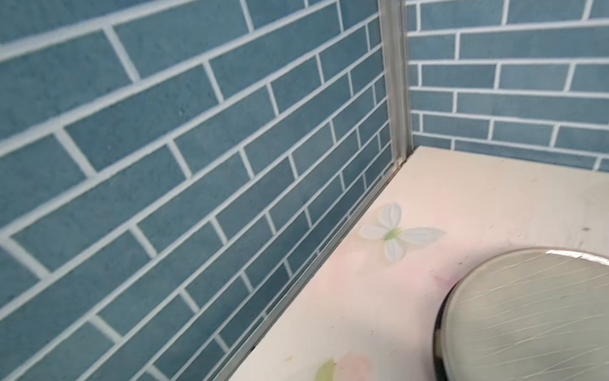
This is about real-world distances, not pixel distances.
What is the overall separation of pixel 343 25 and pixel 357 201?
0.28m

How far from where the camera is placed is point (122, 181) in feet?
0.96

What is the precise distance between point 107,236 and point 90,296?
2.00 inches

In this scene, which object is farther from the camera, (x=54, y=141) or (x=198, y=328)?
(x=198, y=328)

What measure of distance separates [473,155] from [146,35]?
48.1 cm

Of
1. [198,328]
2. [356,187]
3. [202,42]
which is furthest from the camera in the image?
[356,187]

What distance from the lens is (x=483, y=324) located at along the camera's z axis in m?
0.25

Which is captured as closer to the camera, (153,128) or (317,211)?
(153,128)

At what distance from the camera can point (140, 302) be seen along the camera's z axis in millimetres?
321

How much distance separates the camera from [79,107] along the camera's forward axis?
0.26 m

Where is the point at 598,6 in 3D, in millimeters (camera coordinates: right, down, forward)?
(350, -203, 352)

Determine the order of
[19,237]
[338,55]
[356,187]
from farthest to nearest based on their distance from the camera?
[356,187] → [338,55] → [19,237]

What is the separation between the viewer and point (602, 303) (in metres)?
0.23

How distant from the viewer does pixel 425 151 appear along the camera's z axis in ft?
1.84

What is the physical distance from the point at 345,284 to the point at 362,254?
0.05 metres

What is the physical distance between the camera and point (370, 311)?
1.105ft

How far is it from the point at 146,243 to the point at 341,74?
0.34m

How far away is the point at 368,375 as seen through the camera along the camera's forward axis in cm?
28.2

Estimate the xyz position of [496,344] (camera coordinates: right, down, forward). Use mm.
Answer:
(166, 124, 236)

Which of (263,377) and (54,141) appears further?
(263,377)

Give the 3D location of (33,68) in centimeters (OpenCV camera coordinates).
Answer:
(-18.1, -7.6, 24.5)

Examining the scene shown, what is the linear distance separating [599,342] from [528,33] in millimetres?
374

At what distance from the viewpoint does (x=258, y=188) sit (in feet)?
1.35
